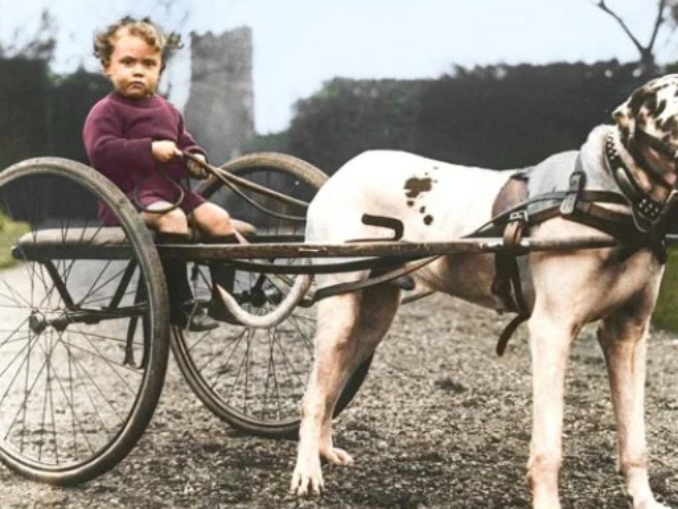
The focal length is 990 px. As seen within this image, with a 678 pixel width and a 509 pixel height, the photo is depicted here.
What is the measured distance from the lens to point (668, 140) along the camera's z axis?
2699 millimetres

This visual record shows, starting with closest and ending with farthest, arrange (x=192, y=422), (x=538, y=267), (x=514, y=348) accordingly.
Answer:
(x=538, y=267) → (x=192, y=422) → (x=514, y=348)

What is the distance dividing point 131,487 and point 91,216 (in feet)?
3.43

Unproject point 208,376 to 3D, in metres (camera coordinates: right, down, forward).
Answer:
(-0.74, 0.69, 5.61)

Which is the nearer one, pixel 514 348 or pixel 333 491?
pixel 333 491

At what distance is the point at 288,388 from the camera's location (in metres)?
5.36

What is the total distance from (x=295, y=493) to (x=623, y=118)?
1.75 metres

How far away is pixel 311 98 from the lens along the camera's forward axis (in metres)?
4.08

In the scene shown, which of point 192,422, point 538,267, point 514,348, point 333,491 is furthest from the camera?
point 514,348

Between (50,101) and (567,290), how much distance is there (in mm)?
2437

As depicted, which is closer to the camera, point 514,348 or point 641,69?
point 641,69

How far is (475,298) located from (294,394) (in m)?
1.93

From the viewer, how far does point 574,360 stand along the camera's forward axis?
5433 mm

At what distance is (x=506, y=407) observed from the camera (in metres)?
4.74

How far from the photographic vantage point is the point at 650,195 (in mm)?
2877

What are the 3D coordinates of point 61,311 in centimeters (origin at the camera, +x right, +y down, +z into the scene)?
(-108, 22, 385)

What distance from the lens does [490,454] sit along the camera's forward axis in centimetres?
404

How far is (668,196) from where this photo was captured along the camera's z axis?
2.87 metres

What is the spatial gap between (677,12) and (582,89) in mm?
443

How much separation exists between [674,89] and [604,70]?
1.13 m

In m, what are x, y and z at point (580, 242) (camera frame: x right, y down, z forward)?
(0.71, -0.04, 2.93)

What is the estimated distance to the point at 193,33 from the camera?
4.12 metres
